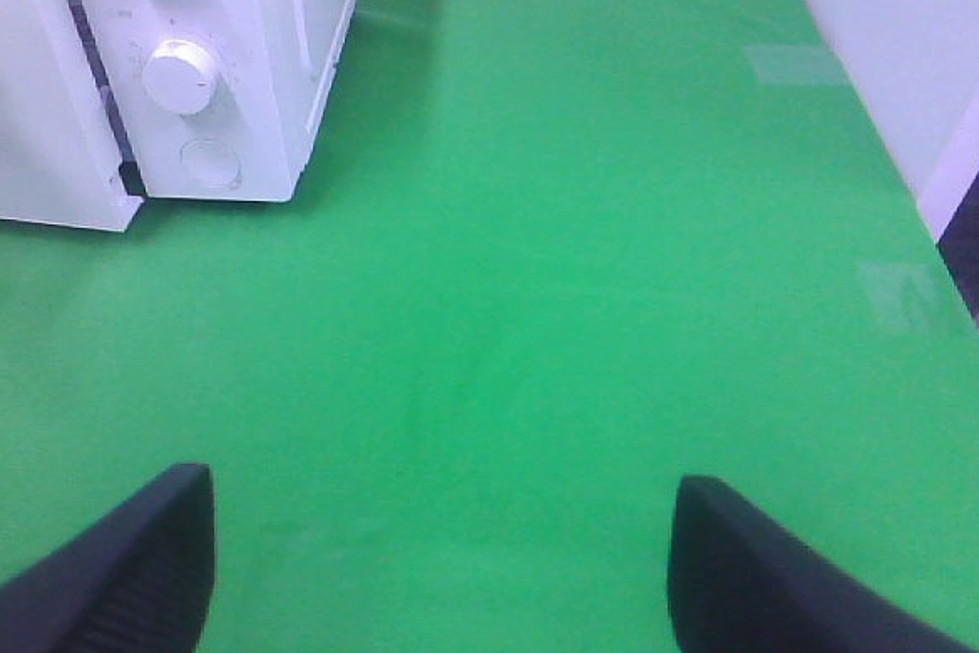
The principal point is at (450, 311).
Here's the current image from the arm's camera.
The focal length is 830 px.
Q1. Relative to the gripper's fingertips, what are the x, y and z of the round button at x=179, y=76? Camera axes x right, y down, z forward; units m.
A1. (-0.142, -0.153, 0.318)

